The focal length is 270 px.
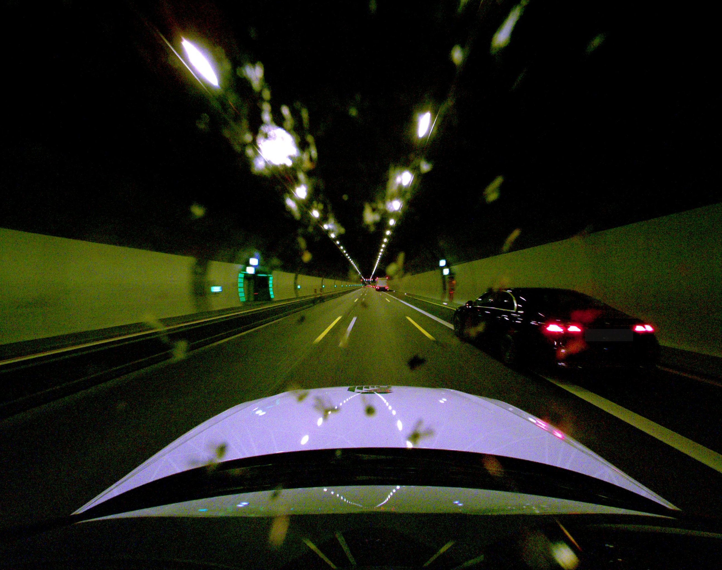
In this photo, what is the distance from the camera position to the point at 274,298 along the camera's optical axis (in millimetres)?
27029

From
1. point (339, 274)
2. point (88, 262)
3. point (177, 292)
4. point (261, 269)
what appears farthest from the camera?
point (339, 274)

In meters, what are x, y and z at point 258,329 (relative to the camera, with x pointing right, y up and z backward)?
(-3.92, -1.66, -9.80)

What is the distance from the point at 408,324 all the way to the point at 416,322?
393 mm

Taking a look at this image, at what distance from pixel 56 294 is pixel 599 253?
16.8 metres

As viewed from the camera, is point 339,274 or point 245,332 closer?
point 245,332

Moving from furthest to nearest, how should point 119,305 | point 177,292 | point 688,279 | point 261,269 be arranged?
point 261,269
point 177,292
point 119,305
point 688,279

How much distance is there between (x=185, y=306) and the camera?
1414cm

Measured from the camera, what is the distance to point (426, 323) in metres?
10.6

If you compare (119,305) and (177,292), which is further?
(177,292)

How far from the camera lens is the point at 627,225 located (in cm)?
706

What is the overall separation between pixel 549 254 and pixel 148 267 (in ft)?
54.8

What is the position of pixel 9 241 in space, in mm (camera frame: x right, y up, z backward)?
(-9609, 1112, -7284)

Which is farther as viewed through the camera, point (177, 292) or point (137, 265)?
point (177, 292)

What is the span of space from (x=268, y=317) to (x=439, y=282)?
64.6 feet

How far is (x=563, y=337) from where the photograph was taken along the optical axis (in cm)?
363

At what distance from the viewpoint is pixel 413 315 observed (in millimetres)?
13671

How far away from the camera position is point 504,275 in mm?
14095

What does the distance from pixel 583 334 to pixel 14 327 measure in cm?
1297

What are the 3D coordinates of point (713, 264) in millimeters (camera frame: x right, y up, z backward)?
(7078, 386, -5506)

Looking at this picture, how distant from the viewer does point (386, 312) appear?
14961 millimetres

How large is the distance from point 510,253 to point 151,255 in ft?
54.1

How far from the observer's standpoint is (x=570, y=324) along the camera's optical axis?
12.2 ft
